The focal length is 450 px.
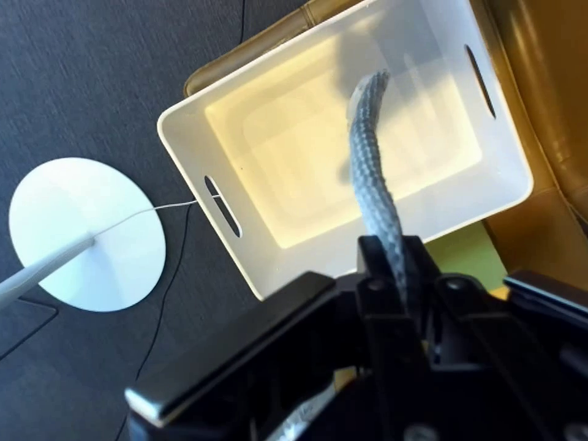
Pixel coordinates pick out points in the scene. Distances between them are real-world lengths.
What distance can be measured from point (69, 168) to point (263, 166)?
108.6cm

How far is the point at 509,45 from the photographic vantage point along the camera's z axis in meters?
0.617

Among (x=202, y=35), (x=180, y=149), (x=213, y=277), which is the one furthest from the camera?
(x=213, y=277)

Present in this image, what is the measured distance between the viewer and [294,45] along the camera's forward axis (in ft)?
1.754

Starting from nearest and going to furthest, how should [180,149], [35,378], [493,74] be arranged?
[493,74]
[180,149]
[35,378]

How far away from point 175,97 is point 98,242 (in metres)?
0.581

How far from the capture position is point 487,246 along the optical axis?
59.1 centimetres

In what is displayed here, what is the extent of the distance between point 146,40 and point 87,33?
7.17 inches

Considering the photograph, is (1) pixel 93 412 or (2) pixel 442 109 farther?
(1) pixel 93 412

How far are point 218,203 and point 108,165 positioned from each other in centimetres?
96.5

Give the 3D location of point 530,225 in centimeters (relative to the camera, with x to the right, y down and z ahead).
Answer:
(34.2, 0.7, 63.5)

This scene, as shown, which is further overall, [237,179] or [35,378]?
[35,378]

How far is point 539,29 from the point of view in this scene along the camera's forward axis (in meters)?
0.608

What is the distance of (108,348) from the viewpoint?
1765mm

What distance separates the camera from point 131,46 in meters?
1.413

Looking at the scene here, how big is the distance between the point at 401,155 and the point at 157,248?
1125mm

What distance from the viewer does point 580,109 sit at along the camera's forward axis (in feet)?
2.080

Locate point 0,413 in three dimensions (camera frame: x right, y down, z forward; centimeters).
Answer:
(-122.2, 80.5, 193.6)

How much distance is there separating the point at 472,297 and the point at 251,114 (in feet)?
1.991

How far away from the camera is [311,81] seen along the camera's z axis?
0.660 metres

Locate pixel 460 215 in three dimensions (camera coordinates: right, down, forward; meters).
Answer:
(0.217, -0.006, 0.576)

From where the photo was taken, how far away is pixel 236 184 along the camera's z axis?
27.69 inches
